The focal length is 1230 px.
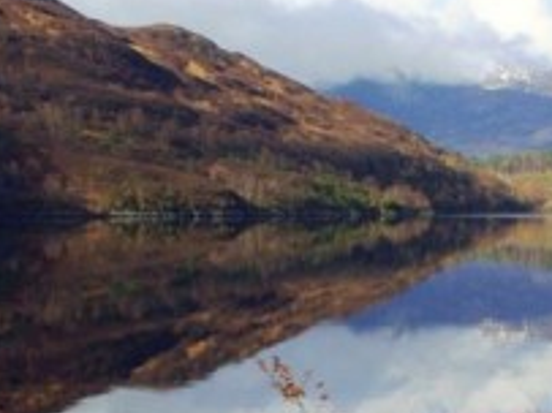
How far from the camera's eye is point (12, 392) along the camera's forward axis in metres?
42.9

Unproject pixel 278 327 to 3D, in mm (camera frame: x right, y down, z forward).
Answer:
(153, 6333, 64417)

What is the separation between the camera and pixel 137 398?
4221 cm

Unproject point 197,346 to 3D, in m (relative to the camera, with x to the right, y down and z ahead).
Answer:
(-3.51, 6.26, 55.12)

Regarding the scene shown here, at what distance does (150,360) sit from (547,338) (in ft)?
74.1

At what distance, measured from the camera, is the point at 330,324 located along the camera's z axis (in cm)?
6604

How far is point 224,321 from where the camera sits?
64.7m

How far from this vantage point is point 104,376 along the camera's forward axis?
153 feet

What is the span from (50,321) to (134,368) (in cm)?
1507

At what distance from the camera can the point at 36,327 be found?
6016 cm

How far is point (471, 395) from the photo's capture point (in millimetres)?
44377

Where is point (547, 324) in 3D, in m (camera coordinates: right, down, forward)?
(15.59, 6.79, 70.25)

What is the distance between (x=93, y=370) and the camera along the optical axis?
4789cm

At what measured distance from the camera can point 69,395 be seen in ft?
140
